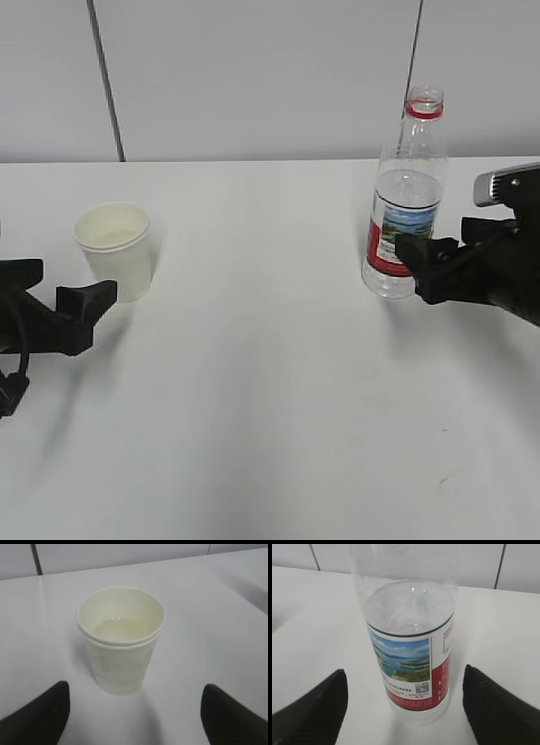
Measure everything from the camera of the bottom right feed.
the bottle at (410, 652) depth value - 13.2 cm
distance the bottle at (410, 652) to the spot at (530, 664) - 18.5 cm
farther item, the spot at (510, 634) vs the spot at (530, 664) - The spot at (510, 634)
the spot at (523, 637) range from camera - 27.9 cm
